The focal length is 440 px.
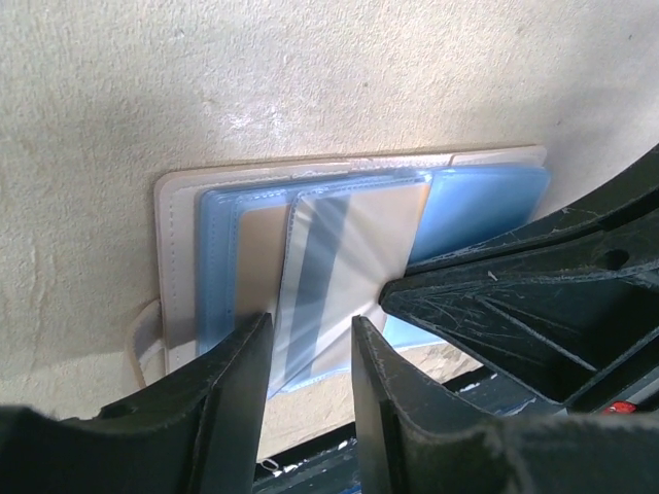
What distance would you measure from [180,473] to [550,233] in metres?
0.143

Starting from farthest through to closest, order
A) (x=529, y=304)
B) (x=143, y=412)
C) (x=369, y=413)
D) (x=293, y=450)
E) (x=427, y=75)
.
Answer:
(x=293, y=450) → (x=529, y=304) → (x=427, y=75) → (x=369, y=413) → (x=143, y=412)

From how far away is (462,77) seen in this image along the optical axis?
14.6 cm

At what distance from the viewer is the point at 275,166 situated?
0.421ft

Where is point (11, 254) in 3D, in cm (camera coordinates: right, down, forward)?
(-7.7, 0.2, 10.6)

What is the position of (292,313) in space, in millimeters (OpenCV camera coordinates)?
(-13, 24, 161)

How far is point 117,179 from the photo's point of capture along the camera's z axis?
0.109m

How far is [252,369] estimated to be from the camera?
0.401 ft

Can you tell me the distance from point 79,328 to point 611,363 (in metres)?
0.173

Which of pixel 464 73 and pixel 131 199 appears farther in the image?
pixel 464 73

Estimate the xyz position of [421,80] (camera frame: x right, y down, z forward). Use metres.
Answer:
(0.029, -0.052, 0.139)

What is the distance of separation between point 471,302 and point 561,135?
0.293 feet

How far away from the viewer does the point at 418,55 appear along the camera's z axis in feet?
0.435

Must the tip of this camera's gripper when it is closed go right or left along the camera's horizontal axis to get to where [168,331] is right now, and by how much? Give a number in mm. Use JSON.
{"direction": "left", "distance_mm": 45}

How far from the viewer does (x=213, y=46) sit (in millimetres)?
103

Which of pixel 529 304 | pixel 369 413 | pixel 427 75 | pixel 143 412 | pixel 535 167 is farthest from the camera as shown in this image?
pixel 535 167

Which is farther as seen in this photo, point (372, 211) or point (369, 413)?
point (372, 211)

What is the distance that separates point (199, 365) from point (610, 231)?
0.134 meters

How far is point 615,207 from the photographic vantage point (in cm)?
14.8

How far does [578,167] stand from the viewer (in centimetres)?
21.5

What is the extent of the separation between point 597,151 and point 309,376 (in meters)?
0.176

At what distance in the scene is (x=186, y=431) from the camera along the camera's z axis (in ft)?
0.217

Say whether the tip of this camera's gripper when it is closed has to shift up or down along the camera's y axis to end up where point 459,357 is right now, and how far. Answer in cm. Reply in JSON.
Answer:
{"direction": "down", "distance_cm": 4.3}

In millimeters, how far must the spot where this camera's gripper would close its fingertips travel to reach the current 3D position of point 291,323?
17

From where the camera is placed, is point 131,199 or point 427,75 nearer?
point 131,199

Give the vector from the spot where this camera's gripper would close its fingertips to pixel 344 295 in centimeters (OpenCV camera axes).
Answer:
(1.3, -0.7, 2.1)

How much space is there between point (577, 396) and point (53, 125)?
7.39 inches
